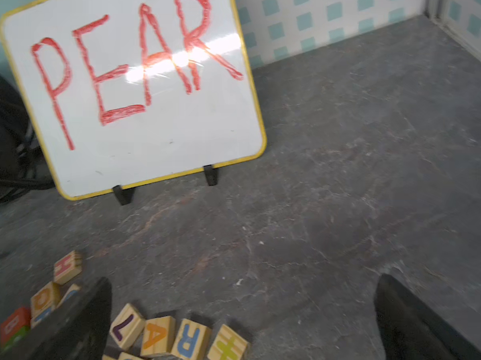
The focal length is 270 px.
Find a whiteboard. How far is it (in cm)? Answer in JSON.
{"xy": [133, 118], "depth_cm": 40.2}
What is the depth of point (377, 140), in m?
0.369
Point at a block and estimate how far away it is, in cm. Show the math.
Location: (189, 347)
Endpoints: (176, 336), (207, 347)
Size in the image = sqrt((207 - 176)^2 + (347 - 336)^2) = 33 px
True size ≈ 3.3 cm
Depth = focal length * true size / size in the image = 270 * 3.3 / 33 = 27.0 cm
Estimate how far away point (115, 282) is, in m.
0.353
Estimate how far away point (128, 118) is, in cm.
40.3
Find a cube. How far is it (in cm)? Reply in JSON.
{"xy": [159, 327], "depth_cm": 28.5}
